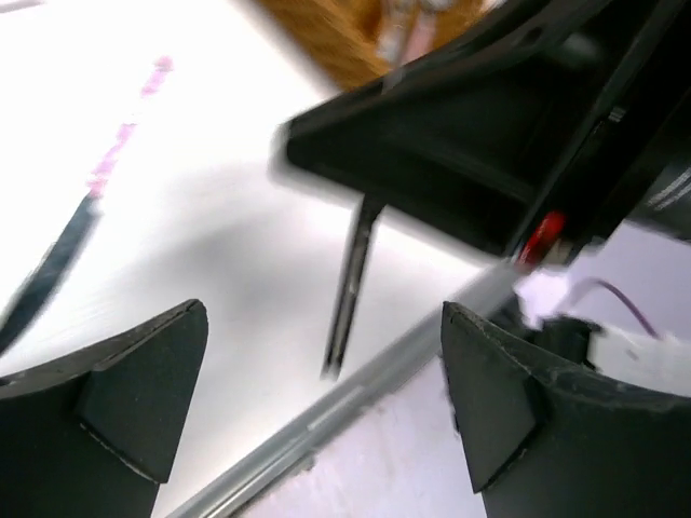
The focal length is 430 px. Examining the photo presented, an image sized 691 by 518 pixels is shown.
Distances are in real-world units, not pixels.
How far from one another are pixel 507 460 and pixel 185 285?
0.870 ft

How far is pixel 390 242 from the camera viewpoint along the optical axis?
44.9 cm

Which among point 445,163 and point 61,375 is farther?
point 445,163

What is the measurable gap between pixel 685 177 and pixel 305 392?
12.54 inches

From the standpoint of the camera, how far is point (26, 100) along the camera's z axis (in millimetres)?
246

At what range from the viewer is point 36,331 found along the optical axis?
0.822 feet

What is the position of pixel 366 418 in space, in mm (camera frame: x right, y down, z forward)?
(29, 156, 425)

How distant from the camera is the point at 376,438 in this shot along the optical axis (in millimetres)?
432

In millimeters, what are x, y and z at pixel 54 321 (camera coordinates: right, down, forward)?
(-173, 35, 256)

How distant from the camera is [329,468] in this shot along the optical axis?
1.292 ft

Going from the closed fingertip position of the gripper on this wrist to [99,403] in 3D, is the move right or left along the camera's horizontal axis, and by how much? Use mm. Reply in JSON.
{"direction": "left", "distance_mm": 42}

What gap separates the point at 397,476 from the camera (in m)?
0.454

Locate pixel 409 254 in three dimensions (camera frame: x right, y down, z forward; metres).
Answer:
(0.080, -0.010, 0.469)

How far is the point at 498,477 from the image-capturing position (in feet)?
0.312

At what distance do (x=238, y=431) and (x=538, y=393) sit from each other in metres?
0.307

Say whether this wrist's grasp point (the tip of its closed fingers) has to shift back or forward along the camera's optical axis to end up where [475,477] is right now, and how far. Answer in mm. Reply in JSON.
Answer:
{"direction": "back", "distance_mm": 38}

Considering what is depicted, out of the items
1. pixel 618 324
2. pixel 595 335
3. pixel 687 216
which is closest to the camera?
pixel 687 216

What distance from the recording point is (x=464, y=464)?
1.765 ft

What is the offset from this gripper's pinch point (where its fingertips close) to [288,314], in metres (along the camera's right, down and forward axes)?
(-0.037, 0.028, 0.219)

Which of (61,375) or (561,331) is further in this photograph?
(561,331)

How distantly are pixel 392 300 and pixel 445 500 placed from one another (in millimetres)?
267

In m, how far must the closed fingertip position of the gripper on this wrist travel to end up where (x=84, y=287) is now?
0.195

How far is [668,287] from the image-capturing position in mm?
668

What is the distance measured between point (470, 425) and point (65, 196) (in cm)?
26.4

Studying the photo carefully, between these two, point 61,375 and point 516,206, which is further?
point 516,206

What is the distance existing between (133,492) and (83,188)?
0.226m

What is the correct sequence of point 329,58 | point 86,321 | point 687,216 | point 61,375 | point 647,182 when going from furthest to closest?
1. point 329,58
2. point 86,321
3. point 687,216
4. point 647,182
5. point 61,375
